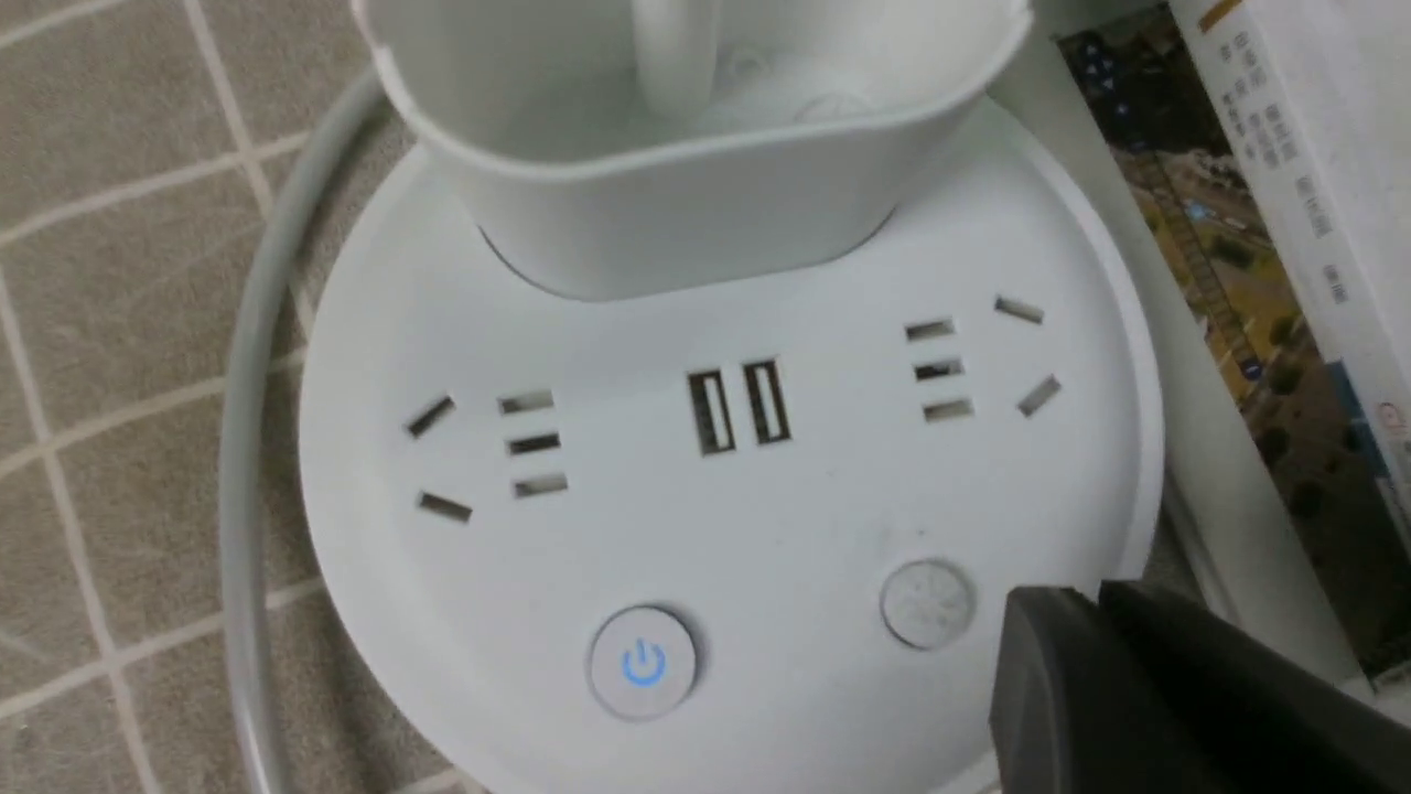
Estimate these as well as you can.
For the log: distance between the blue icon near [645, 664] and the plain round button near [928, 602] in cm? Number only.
4.2
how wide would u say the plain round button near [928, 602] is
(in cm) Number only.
1.4
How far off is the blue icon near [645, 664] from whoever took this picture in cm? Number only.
14.1
